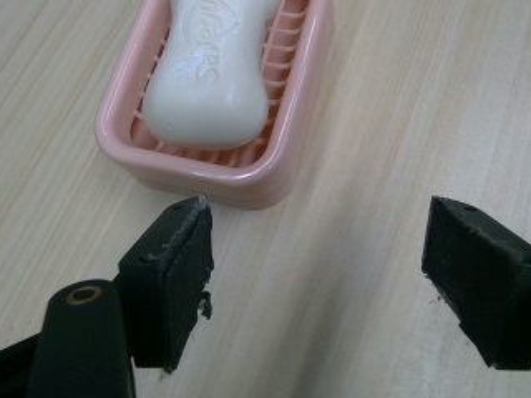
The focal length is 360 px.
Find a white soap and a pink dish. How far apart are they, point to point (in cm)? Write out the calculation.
White soap: at (204, 103), depth ≈ 13.4 cm
Pink dish: at (244, 176), depth ≈ 13.9 cm
Gap in the image plane ≈ 3.0 cm
Depth gap = 13.9 − 13.4 = 0.5 cm
Distance = √(gap in the image plane² + depth gap²) = √(3.0² + 0.5²) = 3.0 cm
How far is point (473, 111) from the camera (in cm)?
17.3
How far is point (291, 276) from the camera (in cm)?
16.0
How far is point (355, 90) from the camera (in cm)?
18.1
